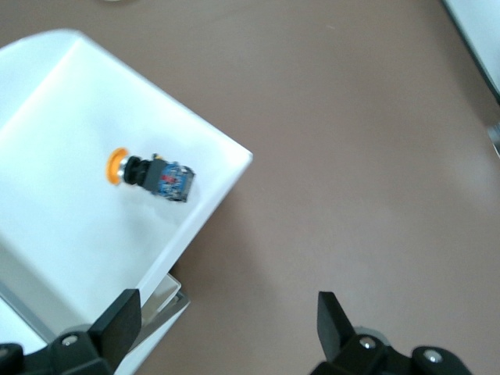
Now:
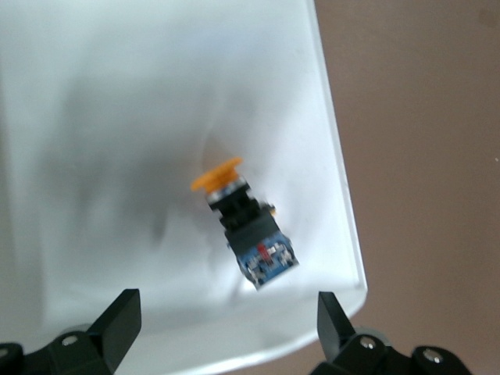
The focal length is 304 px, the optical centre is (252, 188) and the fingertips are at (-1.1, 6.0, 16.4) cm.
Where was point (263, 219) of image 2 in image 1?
[153, 163]
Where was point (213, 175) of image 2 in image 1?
[109, 162]
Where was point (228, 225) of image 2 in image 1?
[138, 182]
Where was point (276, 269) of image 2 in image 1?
[181, 180]
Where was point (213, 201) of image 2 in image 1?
[122, 176]
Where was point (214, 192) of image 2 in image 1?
[118, 171]
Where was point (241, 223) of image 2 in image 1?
[143, 176]
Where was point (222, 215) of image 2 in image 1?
[131, 180]
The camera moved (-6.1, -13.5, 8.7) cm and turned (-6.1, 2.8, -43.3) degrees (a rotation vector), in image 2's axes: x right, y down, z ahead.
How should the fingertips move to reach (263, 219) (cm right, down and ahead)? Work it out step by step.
In image 1: (153, 163)
Lens distortion: small
Corrected for the turn = (153, 163) rotated by (6.1, -2.8, 43.3) degrees = (193, 63)
Parallax in y = 63 − 219 = -156 px
Pixels from centre = 63 − 188 = -125 px
Depth = (focal length × move down − pixels from centre × move ahead) ÷ parallax = (304 × (-13.5) − (-125) × 8.7) ÷ (-156) = (-4104 − (-1087.5)) ÷ (-156) = -3016.5 ÷ (-156) = 19.3 cm
Right of the camera = (x − centre x) × depth ÷ focal length = (263 − 252) × 19.3 ÷ 304 = 0.7 cm
Down from the camera = (y − centre y) × depth ÷ focal length = (219 − 188) × 19.3 ÷ 304 = 2.0 cm
Offset = (right, down, depth) − fingertips = (0.7, 2.0, 19.3) − (-1.1, 6.0, 16.4) = (1.8, -4.0, 2.9) cm
Between the fingers? no
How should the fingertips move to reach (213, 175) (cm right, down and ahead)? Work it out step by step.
In image 1: (109, 162)
Lens distortion: small
Corrected for the turn = (109, 162) rotated by (6.1, -2.8, 43.3) degrees = (159, 29)
Parallax in y = 29 − 175 = -146 px
Pixels from centre = 29 − 188 = -159 px
Depth = (focal length × move down − pixels from centre × move ahead) ÷ parallax = (304 × (-13.5) − (-159) × 8.7) ÷ (-146) = (-4104 − (-1383.3)) ÷ (-146) = -2720.7 ÷ (-146) = 18.6 cm
Right of the camera = (x − centre x) × depth ÷ focal length = (213 − 252) × 18.6 ÷ 304 = -2.4 cm
Down from the camera = (y − centre y) × depth ÷ focal length = (175 − 188) × 18.6 ÷ 304 = -0.8 cm
Offset = (right, down, depth) − fingertips = (-2.4, -0.8, 18.6) − (-1.1, 6.0, 16.4) = (-1.3, -6.8, 2.2) cm
Between the fingers? no
